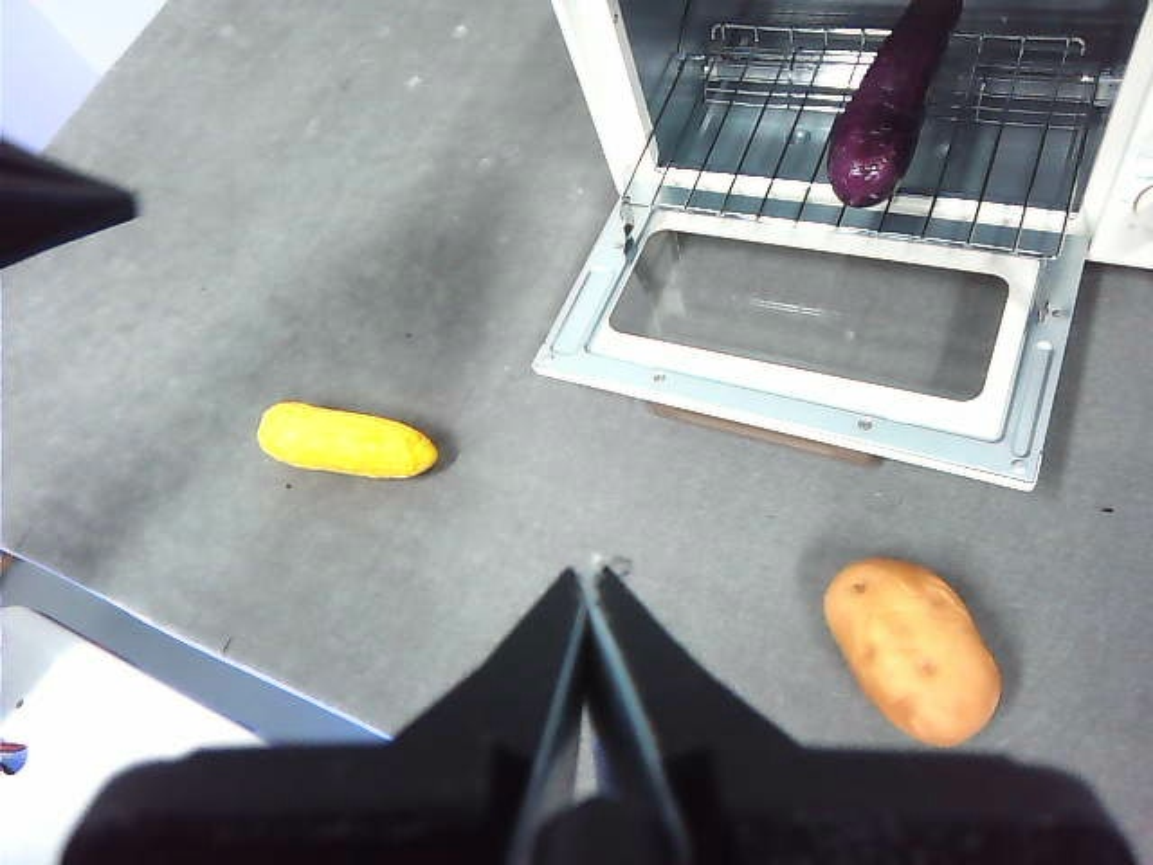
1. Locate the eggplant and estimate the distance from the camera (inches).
(881, 107), 17.2 in
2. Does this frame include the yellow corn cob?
Yes
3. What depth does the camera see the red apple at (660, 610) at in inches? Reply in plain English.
I can't spot any red apple.
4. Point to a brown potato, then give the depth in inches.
(910, 649), 14.6 in
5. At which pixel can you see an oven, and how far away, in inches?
(613, 74), 18.9 in
